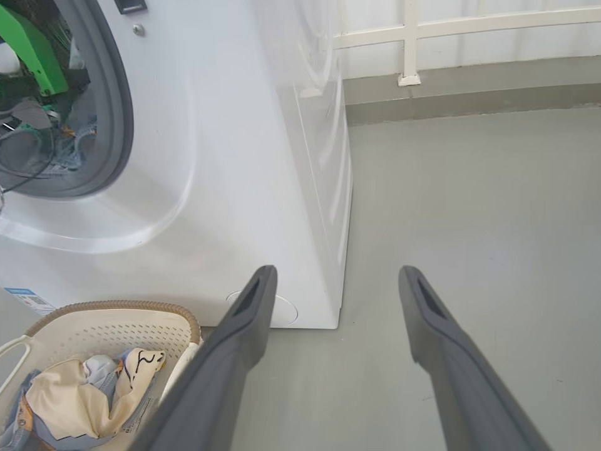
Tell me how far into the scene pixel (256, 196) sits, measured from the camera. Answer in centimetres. 29.3 centimetres
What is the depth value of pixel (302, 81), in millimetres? 284 millimetres
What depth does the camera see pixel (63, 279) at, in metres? 0.468 metres
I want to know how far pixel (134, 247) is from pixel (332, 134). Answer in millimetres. 294 millimetres
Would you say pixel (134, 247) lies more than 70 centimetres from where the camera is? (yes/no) no
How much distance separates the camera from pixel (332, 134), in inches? 17.3 inches
